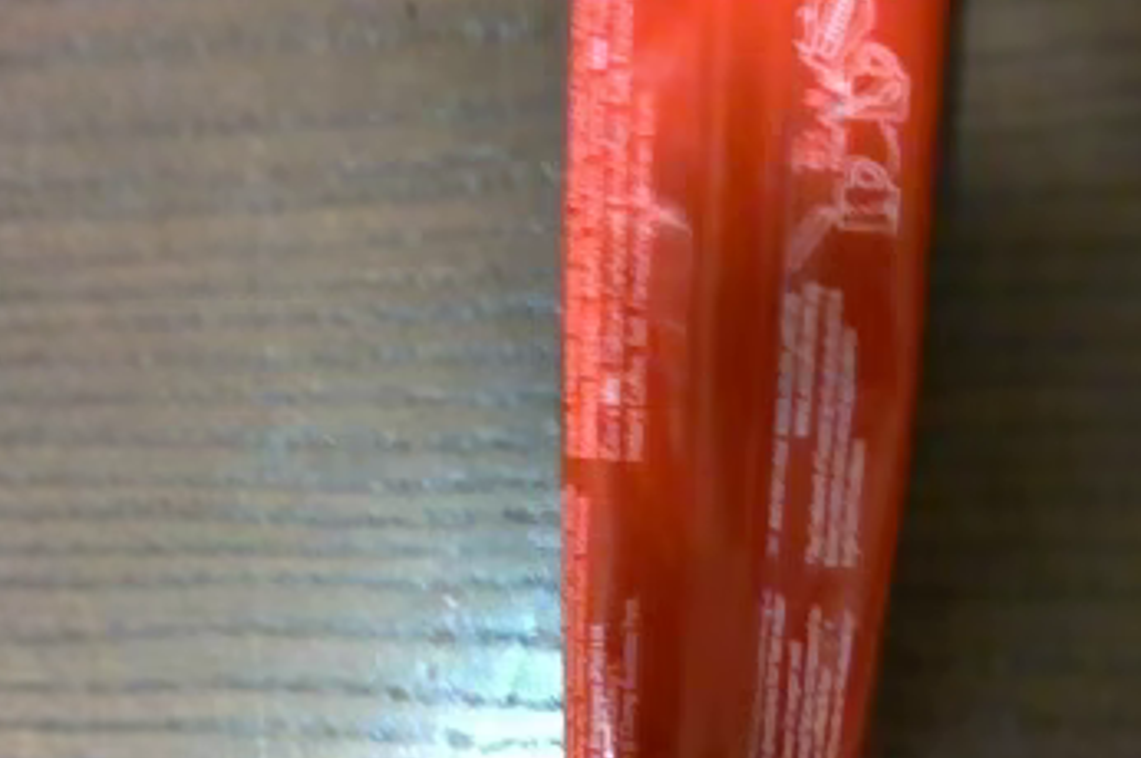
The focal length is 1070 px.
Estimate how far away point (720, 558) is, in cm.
8.9
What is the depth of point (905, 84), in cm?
8.6
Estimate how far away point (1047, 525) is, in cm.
9.6
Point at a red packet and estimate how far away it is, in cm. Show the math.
Position in the image: (756, 60)
Opposite edges: (566, 529), (892, 543)
Apparent span = √((892 − 566)² + (543 − 529)²) = 326 px
Actual span ≈ 2.8 cm
Distance = focal length × actual span ÷ apparent span = 1070 × 2.8 ÷ 326 = 9.2 cm
